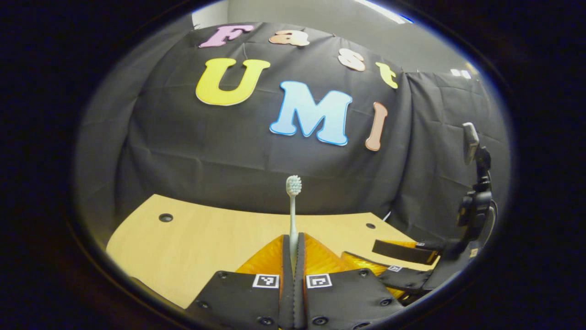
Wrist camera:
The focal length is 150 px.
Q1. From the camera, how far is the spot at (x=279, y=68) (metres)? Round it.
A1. 0.65 m

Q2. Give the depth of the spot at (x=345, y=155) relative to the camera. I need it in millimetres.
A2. 840 mm

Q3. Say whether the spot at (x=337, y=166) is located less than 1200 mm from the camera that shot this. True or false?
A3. true

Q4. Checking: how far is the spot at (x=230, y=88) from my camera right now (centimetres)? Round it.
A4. 61 cm

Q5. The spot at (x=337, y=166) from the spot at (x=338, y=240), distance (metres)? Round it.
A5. 0.48 m

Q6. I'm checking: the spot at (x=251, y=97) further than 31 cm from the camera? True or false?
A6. true

